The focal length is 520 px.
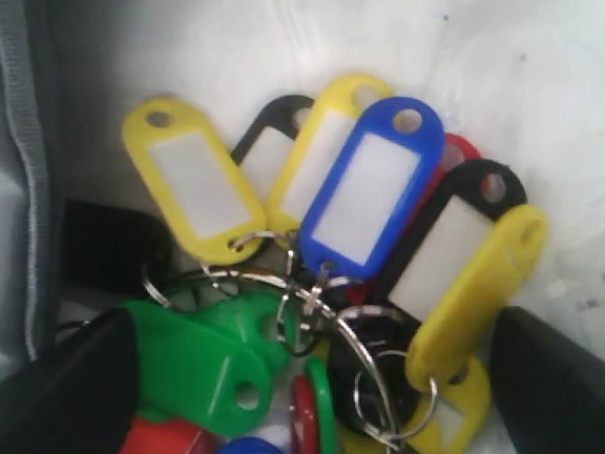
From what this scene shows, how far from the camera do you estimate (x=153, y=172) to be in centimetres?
12.5

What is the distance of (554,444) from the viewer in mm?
95

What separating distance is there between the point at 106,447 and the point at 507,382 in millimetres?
83

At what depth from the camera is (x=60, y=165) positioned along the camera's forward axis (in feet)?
0.364

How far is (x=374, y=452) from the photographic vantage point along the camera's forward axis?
11.9cm

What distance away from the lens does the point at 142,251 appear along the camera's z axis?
0.133m

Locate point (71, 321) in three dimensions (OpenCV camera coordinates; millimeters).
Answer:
(-60, 24, 137)

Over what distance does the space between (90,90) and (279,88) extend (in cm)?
5.3

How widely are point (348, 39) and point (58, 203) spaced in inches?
3.23

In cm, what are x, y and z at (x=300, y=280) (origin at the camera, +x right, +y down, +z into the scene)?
(0.0, 1.3, 12.6)

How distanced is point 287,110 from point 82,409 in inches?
3.27

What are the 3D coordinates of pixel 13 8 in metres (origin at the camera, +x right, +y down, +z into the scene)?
(-0.053, -0.040, 0.094)

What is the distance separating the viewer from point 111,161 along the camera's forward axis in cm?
14.2

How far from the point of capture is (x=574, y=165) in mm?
117

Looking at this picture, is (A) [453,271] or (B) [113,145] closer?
(A) [453,271]

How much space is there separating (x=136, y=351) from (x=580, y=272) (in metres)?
0.100

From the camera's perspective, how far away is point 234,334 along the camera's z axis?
0.125 m

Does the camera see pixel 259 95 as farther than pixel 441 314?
Yes

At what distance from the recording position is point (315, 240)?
4.87 inches

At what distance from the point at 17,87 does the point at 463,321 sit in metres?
0.101
